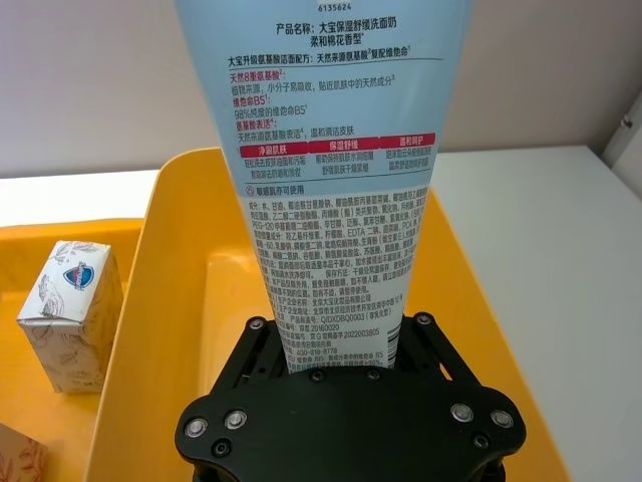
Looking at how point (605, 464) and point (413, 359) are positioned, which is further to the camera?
point (605, 464)

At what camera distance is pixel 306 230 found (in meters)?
0.098

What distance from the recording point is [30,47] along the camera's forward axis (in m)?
0.347

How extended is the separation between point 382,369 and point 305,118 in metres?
0.079

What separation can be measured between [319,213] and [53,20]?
375mm

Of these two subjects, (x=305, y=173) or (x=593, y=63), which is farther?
(x=593, y=63)

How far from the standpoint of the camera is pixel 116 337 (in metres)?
0.190

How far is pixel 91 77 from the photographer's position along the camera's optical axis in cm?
37.3

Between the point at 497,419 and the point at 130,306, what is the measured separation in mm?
182

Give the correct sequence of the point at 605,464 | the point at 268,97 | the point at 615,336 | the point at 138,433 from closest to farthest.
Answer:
the point at 268,97, the point at 138,433, the point at 605,464, the point at 615,336

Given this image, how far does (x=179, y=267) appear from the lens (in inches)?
11.76

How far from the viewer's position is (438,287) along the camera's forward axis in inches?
10.51

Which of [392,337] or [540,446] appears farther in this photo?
[540,446]

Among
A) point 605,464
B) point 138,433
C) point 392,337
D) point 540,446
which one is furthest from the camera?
point 605,464

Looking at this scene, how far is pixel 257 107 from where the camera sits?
81 mm

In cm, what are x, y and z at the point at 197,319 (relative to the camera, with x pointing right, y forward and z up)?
(-10.2, 32.0, -6.5)

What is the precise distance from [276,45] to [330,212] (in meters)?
0.038

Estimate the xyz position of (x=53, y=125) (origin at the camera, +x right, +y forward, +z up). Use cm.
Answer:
(-28.1, 40.8, 12.0)

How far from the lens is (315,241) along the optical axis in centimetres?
10.0

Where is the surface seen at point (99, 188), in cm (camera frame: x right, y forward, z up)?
(-24.9, 43.8, 5.7)

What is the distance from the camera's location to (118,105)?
0.399m

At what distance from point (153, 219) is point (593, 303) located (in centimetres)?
36.3

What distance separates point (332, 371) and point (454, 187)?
379 mm
